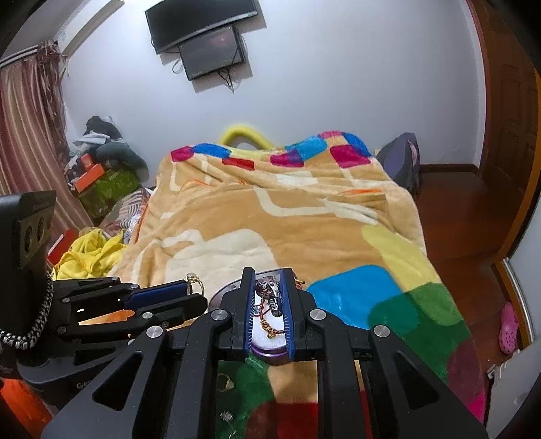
- pixel (377, 90) observed depth: 39.7 in
- pixel (256, 78) depth estimate: 43.2 in
- measured distance pixel (269, 147) to pixel (377, 90): 33.9 in
- camera-to-pixel (427, 140) distance: 44.5 in
- depth of pixel (269, 147): 53.5 in
- depth order pixel (399, 263) vs pixel (259, 45) - farther: pixel (259, 45)
